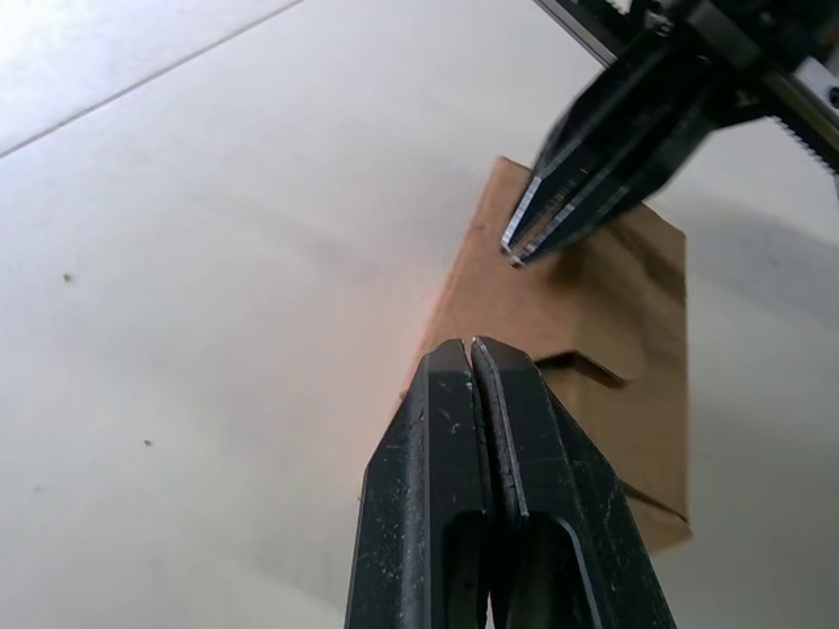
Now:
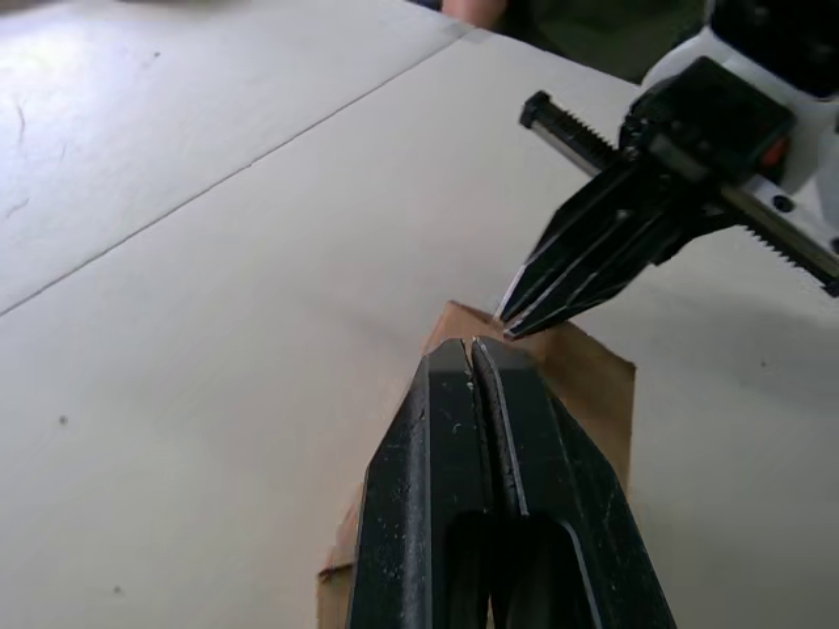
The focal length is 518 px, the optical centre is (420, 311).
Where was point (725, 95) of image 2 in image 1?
out of view
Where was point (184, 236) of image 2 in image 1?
[180, 97]
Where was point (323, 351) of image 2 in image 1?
[340, 221]
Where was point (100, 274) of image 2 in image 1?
[90, 130]
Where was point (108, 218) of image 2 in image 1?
[91, 72]
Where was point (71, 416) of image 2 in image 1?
[76, 271]
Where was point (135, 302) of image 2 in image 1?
[133, 161]
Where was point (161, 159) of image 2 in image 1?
[145, 14]
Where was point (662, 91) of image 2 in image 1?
out of view
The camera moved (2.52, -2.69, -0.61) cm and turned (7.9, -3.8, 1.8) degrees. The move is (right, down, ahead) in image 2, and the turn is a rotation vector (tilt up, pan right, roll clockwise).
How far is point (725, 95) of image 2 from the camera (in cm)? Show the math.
Same point in image 1: out of view, so can't triangulate
Depth ≈ 15.7 cm
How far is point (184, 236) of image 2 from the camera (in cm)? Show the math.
Same point in image 1: (180, 97)
Lens distortion: small
Without the rotation = (180, 97) rotated by (-7.9, 3.8, -1.8) degrees = (225, 188)
Disparity in y = 188 - 236 = -48 px
Pixels from centre = 188 - 311 = -123 px
Depth = (focal length · move down - pixels from centre · move ahead) / disparity = (518 · (-2.69) - (-123) · (-0.61)) / (-48) = (-1393.42 - 75.03) / (-48) = -1468.45 / (-48) = 30.6 cm
